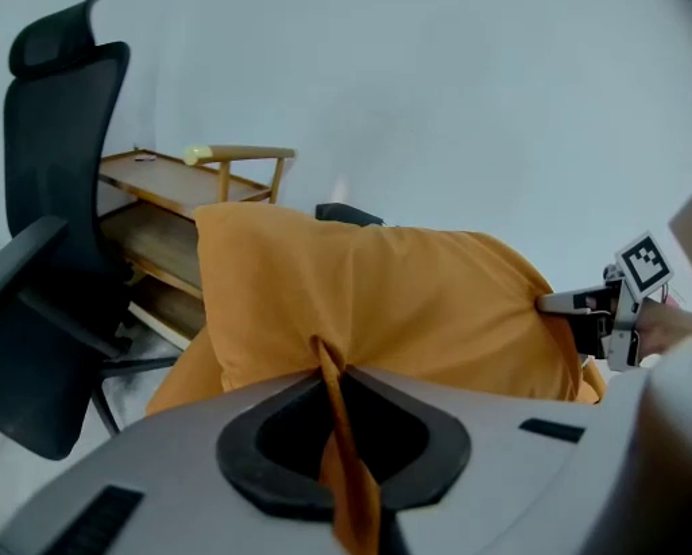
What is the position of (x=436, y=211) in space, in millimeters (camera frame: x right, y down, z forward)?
(278, -199, 577)

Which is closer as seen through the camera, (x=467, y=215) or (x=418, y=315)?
(x=418, y=315)

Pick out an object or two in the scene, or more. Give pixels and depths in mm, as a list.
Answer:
- orange pillow [397,305]: 140 mm

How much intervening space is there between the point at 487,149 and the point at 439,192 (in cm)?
19.1

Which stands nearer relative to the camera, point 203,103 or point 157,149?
point 203,103

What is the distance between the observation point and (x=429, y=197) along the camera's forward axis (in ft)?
1.832

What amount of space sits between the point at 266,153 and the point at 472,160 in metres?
0.548

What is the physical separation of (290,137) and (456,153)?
48.1 cm

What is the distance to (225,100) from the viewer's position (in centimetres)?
44.5

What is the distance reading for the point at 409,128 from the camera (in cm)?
46.0

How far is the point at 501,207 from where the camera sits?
529 millimetres

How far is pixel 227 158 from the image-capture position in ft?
0.858

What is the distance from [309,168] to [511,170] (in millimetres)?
610

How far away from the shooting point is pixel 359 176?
0.555 metres

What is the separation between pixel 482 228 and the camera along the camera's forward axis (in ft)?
1.905

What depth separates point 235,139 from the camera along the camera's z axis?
20.47 inches

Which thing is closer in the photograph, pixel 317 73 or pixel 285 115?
pixel 317 73

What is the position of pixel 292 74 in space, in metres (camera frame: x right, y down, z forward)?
(-0.143, -0.561, 0.401)
